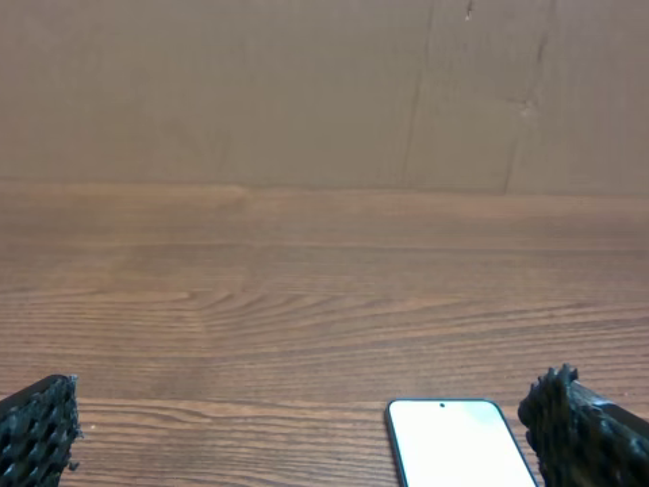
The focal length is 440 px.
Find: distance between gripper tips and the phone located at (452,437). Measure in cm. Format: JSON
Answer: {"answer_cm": 22.2}
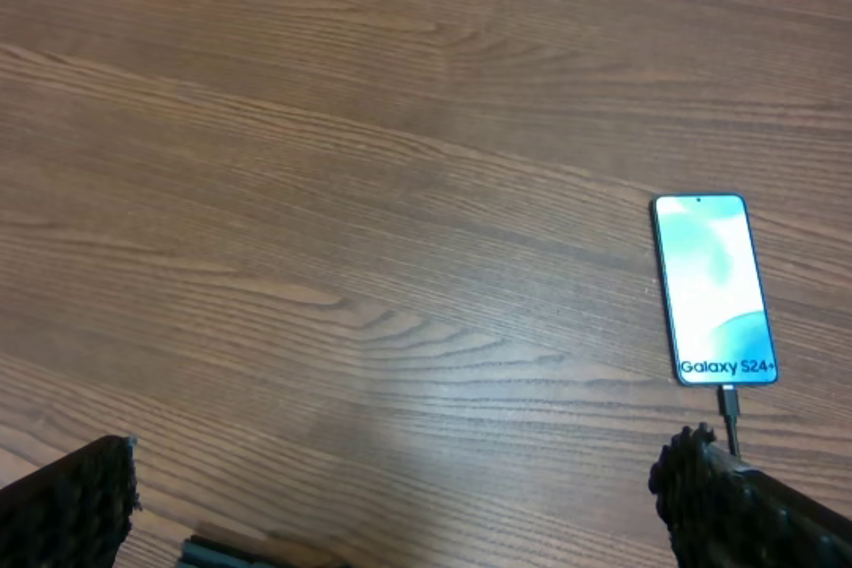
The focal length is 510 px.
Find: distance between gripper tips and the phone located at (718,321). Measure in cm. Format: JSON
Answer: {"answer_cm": 40.7}
